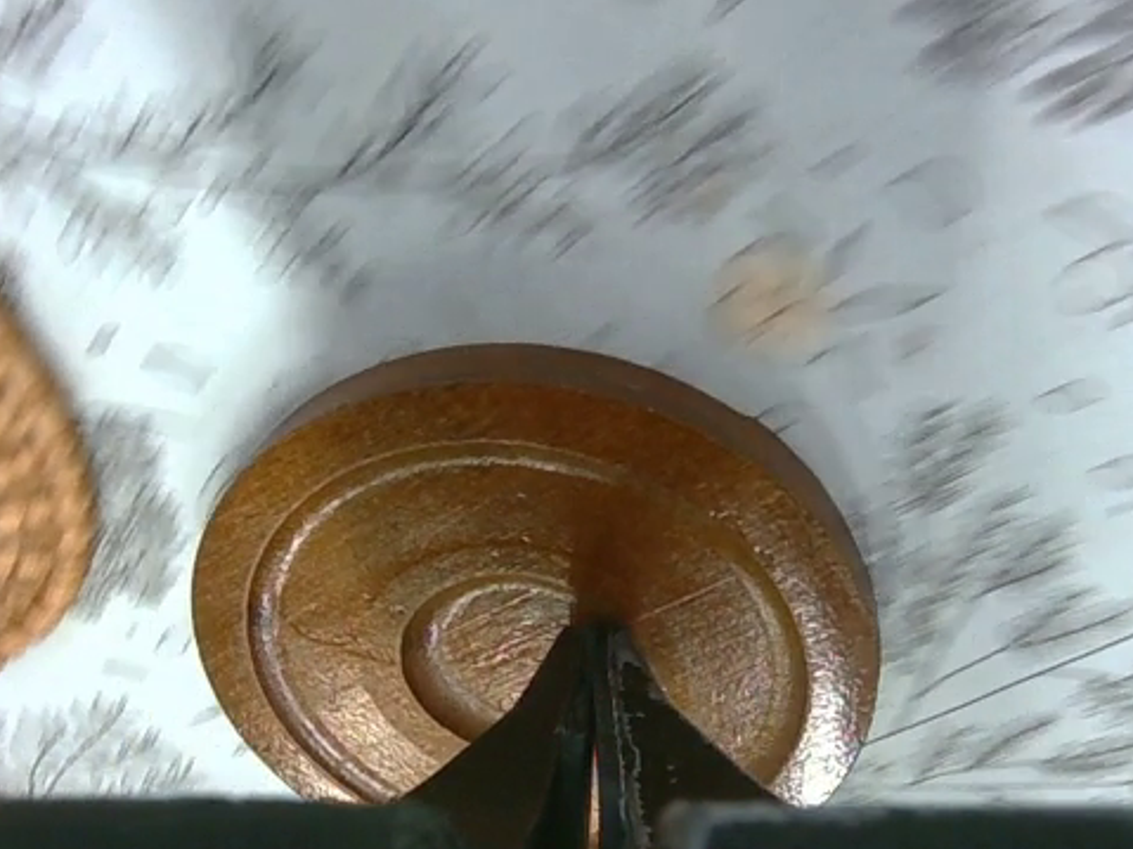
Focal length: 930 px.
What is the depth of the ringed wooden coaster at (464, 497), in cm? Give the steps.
Physical span ≈ 10.3 cm
Edges: (197, 572), (864, 575)
Apparent span = √((864 - 197)² + (575 - 572)²) = 667 px
Distance from the camera = focal length × physical span / apparent span = 930 × 10.3 / 667 = 14.4 cm
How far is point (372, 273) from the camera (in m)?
0.122
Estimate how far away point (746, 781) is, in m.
0.083
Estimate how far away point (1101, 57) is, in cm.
9.9
